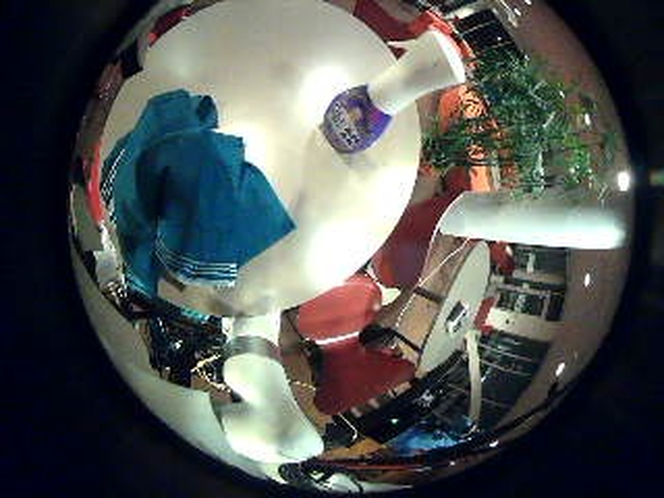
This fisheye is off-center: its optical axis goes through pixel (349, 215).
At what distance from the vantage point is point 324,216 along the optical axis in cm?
29.5

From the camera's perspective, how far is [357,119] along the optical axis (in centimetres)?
20.7

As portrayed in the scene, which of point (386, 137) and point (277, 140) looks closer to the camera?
point (277, 140)

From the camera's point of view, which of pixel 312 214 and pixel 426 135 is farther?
pixel 426 135

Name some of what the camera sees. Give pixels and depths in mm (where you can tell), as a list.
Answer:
- green plant (509, 115)
- round white table (291, 84): 258 mm
- purple label (366, 108): 185 mm
- white chair (474, 376)

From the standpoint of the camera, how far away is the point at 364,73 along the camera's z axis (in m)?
0.351

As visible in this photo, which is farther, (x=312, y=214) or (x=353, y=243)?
(x=353, y=243)

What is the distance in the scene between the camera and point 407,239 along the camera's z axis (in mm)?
553

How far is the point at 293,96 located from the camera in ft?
0.860

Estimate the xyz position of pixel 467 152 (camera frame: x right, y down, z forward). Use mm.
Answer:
(897, -424, 1001)

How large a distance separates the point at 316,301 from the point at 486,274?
126.7 cm

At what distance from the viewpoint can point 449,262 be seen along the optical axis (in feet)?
6.449

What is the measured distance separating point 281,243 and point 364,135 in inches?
8.92

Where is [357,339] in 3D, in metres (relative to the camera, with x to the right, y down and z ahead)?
(0.030, 0.800, 0.758)

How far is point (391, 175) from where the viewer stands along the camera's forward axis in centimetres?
38.0

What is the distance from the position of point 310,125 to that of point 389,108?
17.3 centimetres

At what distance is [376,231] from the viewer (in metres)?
0.354

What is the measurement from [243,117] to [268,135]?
6.2 centimetres
